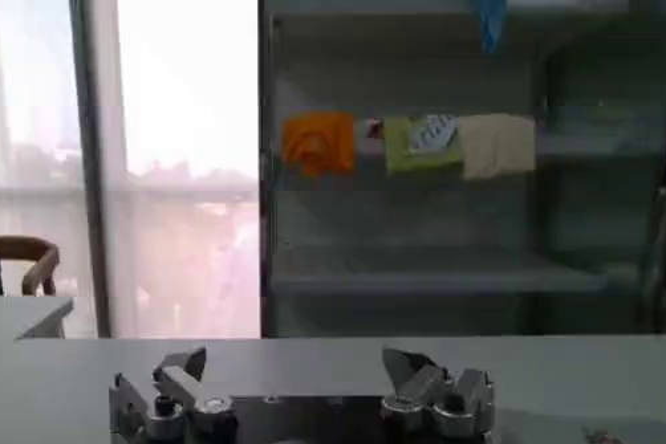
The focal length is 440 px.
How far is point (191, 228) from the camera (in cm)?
176.0
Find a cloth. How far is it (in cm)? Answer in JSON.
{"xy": [496, 135], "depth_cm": 110.2}
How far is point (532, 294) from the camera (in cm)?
151.1
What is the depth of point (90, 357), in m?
0.58
